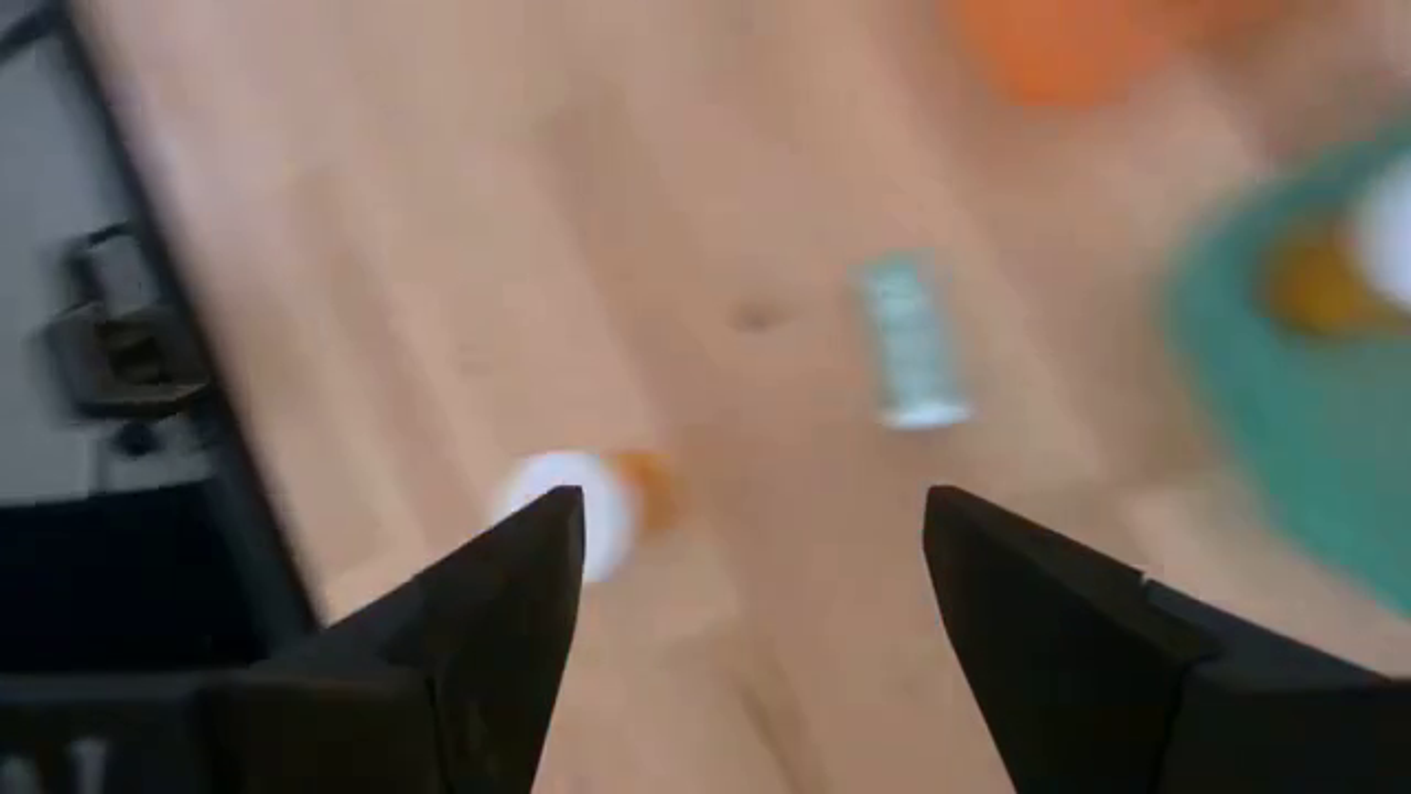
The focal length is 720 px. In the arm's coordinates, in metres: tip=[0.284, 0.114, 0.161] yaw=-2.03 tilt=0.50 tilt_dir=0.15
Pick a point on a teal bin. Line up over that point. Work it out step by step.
Teal bin: pixel (1306, 395)
Going straight down, the gripper lands at: (867, 464)
Error right in the picture ≈ 0.146 m
Error up in the picture ≈ 0.024 m
Picture right, in the arm's axes = (cos(yaw), sin(yaw)) = (cos(-2.03), sin(-2.03)) = (-0.443, -0.896)
Picture up, in the arm's axes = (-sin(yaw), cos(yaw)) = (0.896, -0.443)
Move = error right * picture right + error up * picture up = 0.146 * (-0.443, -0.896) + 0.024 * (0.896, -0.443) = (-0.043, -0.141) m
Target = tip + move = (0.284, 0.114) + (-0.043, -0.141) = (0.241, -0.027) m
Distance to move = sqrt((-0.043)^2 + (-0.141)^2) = 0.147 m
Already lined up (within 0.02 m)? 0.147 >= 0.02, so no
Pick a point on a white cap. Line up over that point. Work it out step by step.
White cap: pixel (552, 470)
Going straight down, the gripper lands at: (867, 464)
Error right in the picture ≈ -0.095 m
Error up in the picture ≈ 0.000 m
Picture right, in the arm's axes = (cos(yaw), sin(yaw)) = (cos(-2.03), sin(-2.03)) = (-0.443, -0.896)
Picture up, in the arm's axes = (-sin(yaw), cos(yaw)) = (0.896, -0.443)
Move = error right * picture right + error up * picture up = -0.095 * (-0.443, -0.896) + 0.000 * (0.896, -0.443) = (0.042, 0.085) m
Target = tip + move = (0.284, 0.114) + (0.042, 0.085) = (0.326, 0.199) m
Distance to move = sqrt(0.042^2 + 0.085^2) = 0.095 m
Already lined up (within 0.02 m)? 0.095 >= 0.02, so no
